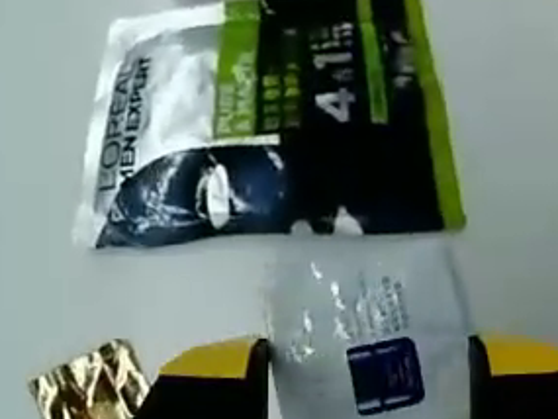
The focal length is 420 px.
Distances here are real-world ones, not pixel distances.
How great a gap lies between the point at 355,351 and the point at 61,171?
151mm

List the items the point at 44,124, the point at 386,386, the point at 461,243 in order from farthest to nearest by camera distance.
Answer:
the point at 44,124
the point at 461,243
the point at 386,386

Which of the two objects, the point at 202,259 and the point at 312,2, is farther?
the point at 312,2

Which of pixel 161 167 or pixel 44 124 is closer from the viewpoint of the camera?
pixel 161 167

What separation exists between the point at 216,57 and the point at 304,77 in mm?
43

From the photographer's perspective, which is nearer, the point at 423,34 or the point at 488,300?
the point at 488,300

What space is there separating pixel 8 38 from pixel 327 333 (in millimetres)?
259

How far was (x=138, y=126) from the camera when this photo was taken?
0.174m

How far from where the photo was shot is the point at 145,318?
0.155 metres

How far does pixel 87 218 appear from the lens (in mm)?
169

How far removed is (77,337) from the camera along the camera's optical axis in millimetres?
157

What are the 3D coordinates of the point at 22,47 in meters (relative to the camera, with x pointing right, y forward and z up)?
(-0.165, 0.208, 0.092)

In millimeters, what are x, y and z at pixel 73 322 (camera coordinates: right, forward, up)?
(-90, 159, -49)

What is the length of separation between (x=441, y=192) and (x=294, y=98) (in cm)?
7.0

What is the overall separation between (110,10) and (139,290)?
6.03 inches

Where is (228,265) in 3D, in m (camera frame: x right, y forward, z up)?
(-0.020, 0.156, -0.021)

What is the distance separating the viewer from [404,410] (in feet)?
0.390

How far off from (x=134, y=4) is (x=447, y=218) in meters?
0.193

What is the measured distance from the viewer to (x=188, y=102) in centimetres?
17.3

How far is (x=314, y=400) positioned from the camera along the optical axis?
4.89 inches

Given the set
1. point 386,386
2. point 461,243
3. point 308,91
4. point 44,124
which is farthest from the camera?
point 44,124

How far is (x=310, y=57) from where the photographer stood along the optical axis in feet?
0.560

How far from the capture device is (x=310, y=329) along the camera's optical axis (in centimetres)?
13.2
